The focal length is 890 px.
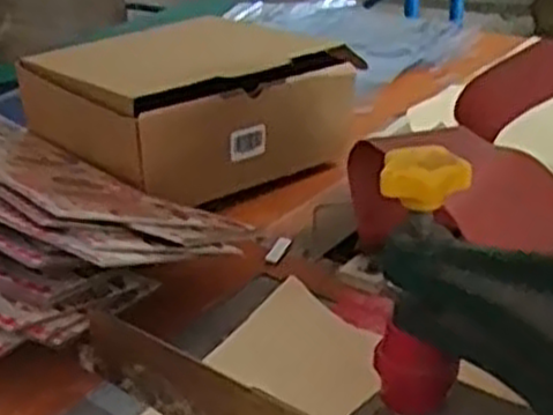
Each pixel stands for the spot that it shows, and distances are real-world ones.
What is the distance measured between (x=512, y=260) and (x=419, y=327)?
0.216ft

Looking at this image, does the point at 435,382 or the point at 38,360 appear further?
the point at 38,360

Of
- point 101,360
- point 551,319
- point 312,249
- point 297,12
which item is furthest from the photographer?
point 297,12

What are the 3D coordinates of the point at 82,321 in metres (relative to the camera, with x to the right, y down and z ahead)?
(-0.141, 0.083, 0.639)

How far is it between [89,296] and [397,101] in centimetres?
61.7

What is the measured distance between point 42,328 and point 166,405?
10.9 cm

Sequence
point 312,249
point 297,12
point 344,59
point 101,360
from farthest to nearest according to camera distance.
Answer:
point 297,12 > point 344,59 > point 312,249 > point 101,360

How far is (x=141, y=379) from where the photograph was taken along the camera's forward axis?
1.939 ft

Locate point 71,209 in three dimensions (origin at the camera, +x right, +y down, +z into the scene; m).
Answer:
(-0.148, 0.002, 0.631)

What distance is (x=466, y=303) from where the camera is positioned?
1.261 ft

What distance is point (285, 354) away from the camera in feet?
2.244

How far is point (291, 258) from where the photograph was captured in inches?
31.32

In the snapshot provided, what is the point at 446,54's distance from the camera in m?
1.233

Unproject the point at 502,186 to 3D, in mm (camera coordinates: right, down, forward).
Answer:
(159, -15, 633)

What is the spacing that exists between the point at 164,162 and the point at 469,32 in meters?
0.612

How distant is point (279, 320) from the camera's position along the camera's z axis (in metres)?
0.683

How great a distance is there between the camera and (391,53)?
124.6 cm

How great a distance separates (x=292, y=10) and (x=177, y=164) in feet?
2.368

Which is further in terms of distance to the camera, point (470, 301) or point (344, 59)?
point (344, 59)

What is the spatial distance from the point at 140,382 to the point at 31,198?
16.1 cm

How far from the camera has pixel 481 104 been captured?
792mm

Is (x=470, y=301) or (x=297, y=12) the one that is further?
(x=297, y=12)

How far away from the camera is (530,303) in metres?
0.353
